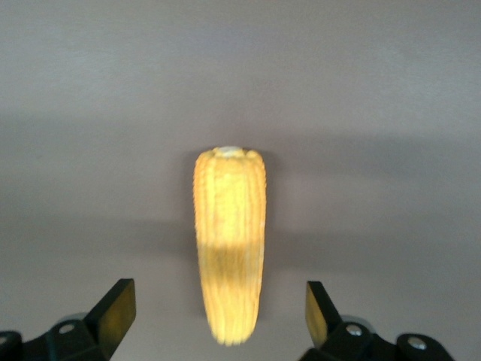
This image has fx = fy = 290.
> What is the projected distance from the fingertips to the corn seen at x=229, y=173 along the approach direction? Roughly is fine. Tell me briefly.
Something like 30 mm.
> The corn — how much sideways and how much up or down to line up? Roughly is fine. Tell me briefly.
3 mm right and 62 mm up should do it.
